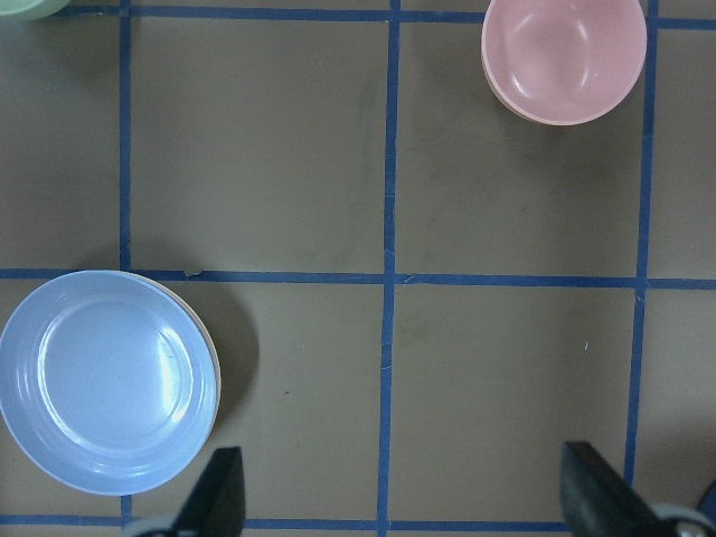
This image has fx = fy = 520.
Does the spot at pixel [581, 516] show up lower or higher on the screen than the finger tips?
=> lower
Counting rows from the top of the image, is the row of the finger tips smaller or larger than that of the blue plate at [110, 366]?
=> larger
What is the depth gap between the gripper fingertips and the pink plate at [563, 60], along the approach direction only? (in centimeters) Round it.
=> roughly 33 centimetres
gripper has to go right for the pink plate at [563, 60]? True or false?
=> true
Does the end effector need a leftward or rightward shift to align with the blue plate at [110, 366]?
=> left
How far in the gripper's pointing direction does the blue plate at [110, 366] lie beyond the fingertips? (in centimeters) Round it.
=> roughly 32 centimetres
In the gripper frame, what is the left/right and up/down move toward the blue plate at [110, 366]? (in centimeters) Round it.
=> left: 25 centimetres; down: 7 centimetres
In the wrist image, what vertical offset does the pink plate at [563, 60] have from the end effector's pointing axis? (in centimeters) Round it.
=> up: 21 centimetres
